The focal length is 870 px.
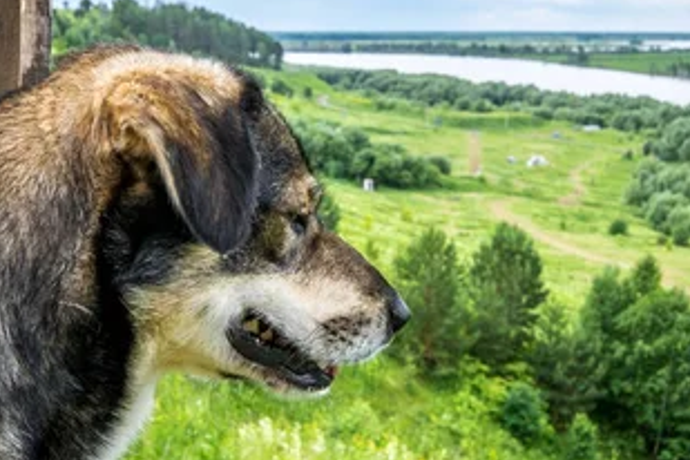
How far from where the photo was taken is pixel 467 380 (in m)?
51.1

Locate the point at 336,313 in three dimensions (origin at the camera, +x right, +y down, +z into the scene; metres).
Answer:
(-0.03, 0.31, 3.20)

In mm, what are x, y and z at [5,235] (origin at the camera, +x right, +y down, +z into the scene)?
(-899, 16, 2334)

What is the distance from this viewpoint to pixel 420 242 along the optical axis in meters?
56.2

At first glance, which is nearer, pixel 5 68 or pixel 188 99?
pixel 188 99

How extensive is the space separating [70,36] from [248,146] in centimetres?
1553

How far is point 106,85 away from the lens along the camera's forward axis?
258 cm

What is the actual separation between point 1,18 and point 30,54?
181 mm

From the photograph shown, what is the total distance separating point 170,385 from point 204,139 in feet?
19.7

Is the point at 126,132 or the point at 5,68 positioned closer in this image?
the point at 126,132

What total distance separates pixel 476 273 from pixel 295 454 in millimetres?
57228

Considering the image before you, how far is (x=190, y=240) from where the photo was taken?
2.62m

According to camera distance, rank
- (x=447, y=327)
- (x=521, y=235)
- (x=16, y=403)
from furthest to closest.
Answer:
1. (x=521, y=235)
2. (x=447, y=327)
3. (x=16, y=403)

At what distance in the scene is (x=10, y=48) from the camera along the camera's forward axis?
334cm

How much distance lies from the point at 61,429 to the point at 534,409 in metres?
48.8

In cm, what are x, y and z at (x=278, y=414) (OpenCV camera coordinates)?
(-89, 245, 1151)

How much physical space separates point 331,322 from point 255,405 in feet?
27.1

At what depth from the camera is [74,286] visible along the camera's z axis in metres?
2.40

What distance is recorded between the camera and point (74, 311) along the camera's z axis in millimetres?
2406

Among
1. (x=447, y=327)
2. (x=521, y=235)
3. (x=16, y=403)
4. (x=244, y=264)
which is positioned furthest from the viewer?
(x=521, y=235)

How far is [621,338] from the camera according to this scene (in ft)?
205

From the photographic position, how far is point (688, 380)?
5810cm

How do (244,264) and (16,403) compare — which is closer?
(16,403)
